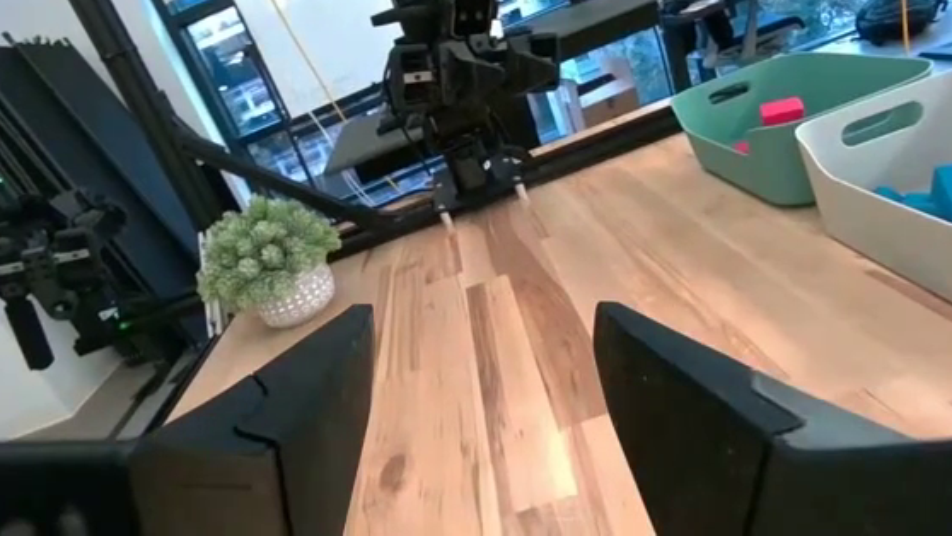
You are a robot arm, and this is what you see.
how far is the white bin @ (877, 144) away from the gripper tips I'd put it at 44.2 centimetres.
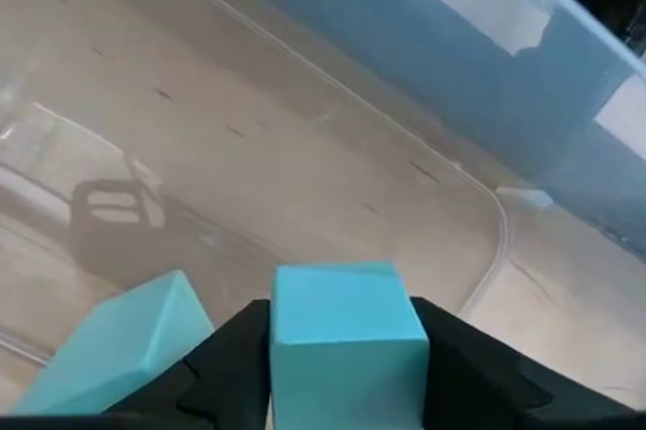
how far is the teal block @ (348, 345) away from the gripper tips I'd put it at 2.5 centimetres.
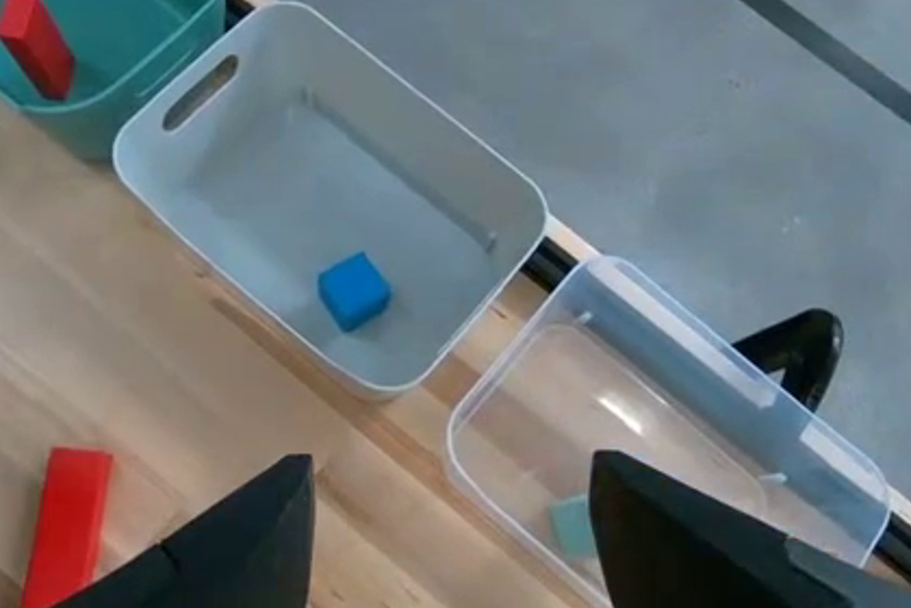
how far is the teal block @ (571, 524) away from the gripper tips I'd put it at 32.1 centimetres.
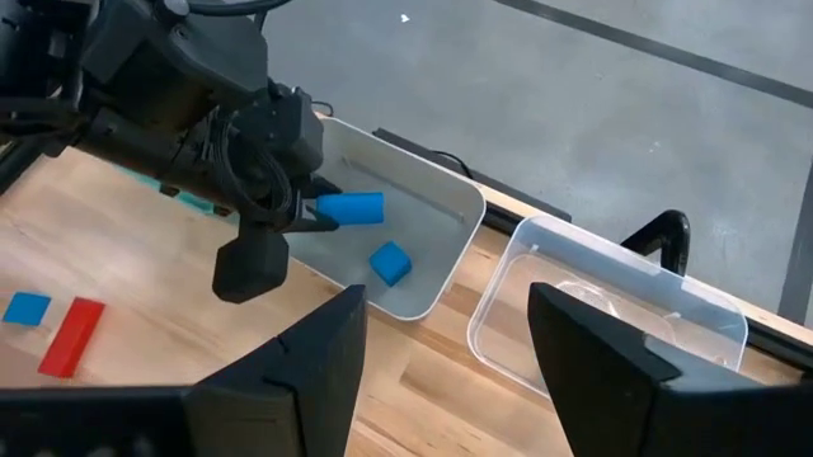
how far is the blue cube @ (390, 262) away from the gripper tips I'd put it at 30.2 centimetres.
